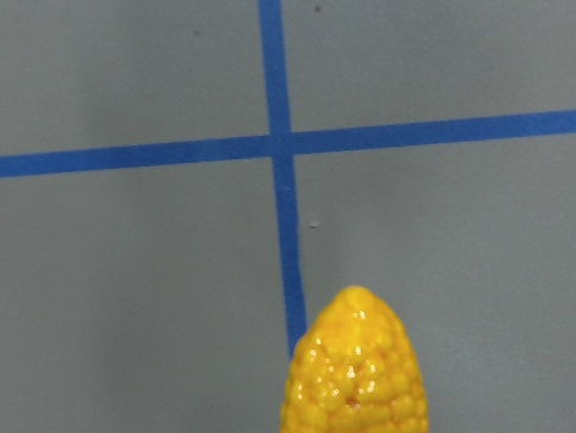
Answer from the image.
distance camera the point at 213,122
Approximately 26.1 cm.
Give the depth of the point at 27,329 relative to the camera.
Depth: 28.3 cm.
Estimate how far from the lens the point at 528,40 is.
Estimated at 24.3 cm.
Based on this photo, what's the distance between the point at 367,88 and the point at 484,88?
Best guess: 5.2 cm.
